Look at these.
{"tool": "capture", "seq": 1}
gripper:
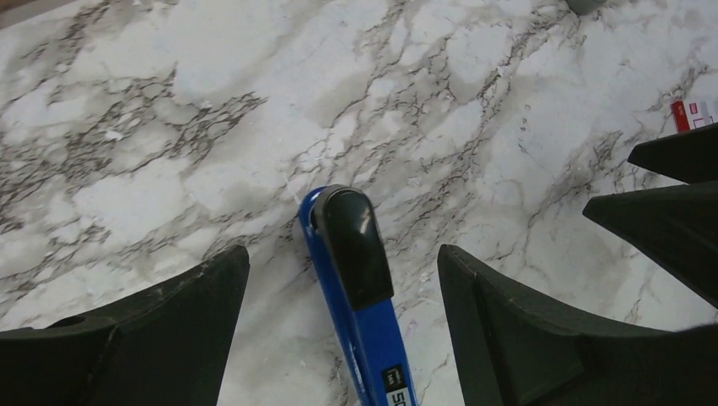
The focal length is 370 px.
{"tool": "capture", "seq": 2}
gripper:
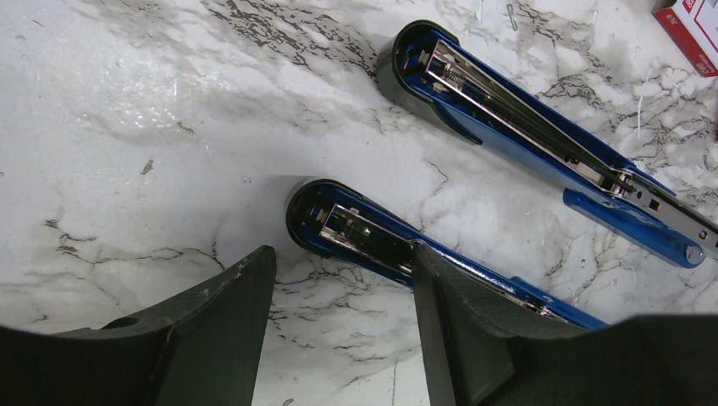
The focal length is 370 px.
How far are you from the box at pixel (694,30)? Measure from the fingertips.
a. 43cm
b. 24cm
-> b
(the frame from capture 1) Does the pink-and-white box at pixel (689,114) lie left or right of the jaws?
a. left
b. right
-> b
